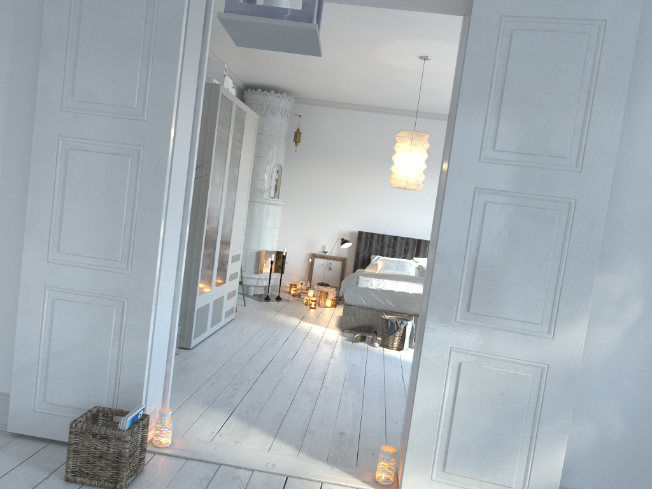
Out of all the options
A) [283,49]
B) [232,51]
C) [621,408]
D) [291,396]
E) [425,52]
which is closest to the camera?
[283,49]

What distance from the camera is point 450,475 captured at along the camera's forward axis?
2568 mm

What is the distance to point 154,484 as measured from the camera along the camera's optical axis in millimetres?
2511

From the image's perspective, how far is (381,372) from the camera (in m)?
4.77

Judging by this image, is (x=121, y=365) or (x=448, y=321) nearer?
(x=448, y=321)

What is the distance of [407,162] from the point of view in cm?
519

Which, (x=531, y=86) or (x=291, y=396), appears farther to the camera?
(x=291, y=396)

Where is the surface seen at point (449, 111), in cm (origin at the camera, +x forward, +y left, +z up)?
(282, -62, 72)

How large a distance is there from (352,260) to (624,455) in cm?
581

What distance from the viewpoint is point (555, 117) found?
2.38 meters

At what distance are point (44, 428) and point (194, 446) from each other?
0.73m

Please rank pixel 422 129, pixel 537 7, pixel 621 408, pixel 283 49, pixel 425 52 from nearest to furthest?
pixel 283 49 < pixel 537 7 < pixel 621 408 < pixel 425 52 < pixel 422 129

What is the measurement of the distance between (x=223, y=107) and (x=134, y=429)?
10.6 feet

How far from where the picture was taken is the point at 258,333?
5.58m

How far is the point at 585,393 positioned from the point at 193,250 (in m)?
3.12

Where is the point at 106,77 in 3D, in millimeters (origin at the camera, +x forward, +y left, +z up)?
(2605, 1015, 816)

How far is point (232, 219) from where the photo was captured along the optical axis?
520 centimetres

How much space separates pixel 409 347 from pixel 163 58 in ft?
13.0

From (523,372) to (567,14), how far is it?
153cm

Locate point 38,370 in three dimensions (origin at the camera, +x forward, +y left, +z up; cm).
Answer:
(274, 140, -56)

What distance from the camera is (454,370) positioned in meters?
2.54

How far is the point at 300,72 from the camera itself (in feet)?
21.5

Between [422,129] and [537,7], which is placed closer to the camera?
[537,7]
